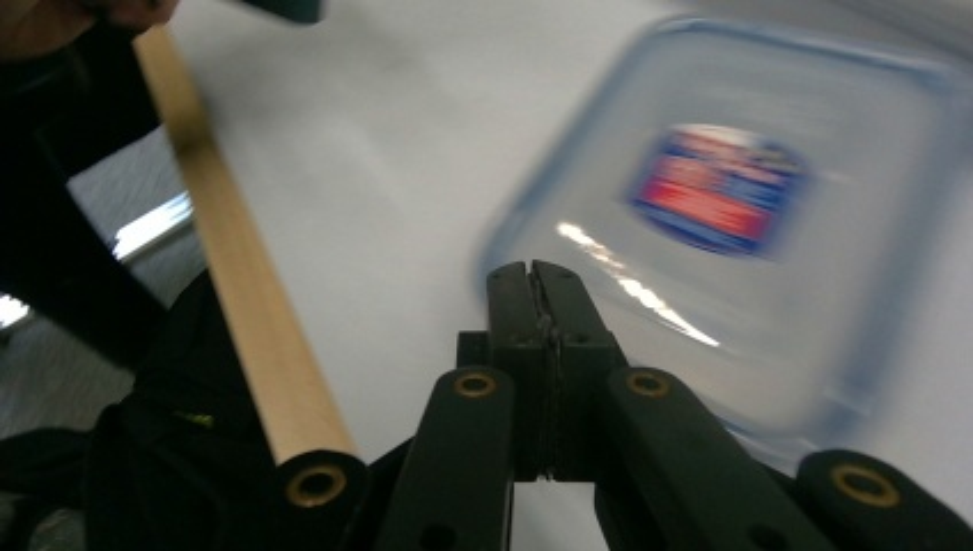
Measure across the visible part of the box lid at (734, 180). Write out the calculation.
True size ≈ 13.9 cm
Edge pixels: (599, 90), (906, 295)
Size in the image = √((906 - 599)² + (295 - 90)²) = 369 px
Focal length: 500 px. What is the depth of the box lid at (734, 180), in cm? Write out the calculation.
Distance = focal length · true size / size in the image = 500 · 13.9 / 369 = 18.8 cm
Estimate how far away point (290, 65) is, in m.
0.281
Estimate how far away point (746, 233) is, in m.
0.179
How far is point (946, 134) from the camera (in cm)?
18.1
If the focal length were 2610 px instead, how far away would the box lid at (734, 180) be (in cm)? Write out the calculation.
Distance = focal length · true size / size in the image = 2610 · 13.9 / 369 = 98.3 cm
